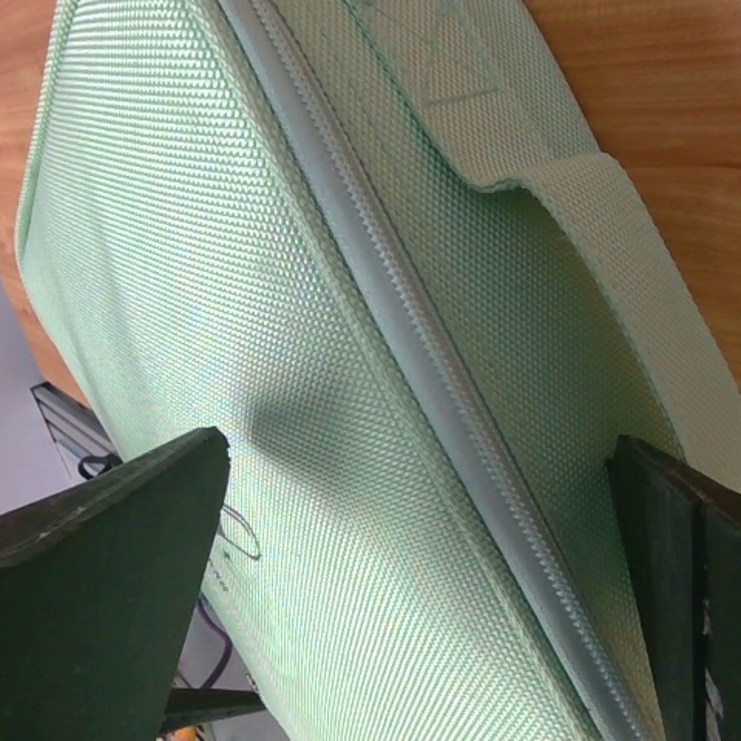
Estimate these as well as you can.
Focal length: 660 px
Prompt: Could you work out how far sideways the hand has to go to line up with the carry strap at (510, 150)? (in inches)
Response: Estimate: 0.8 inches right.

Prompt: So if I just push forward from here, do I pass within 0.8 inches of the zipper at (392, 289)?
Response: no

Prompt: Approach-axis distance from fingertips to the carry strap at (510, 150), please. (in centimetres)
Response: Something like 3.6 centimetres.

